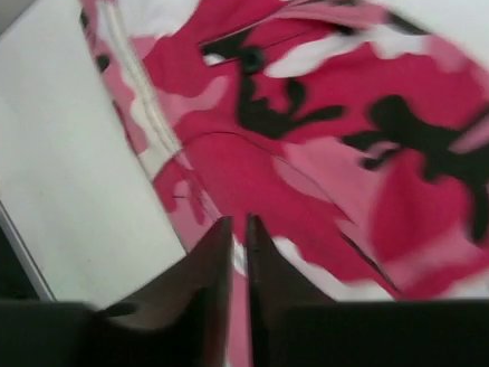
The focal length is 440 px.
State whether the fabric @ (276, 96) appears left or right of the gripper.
Right
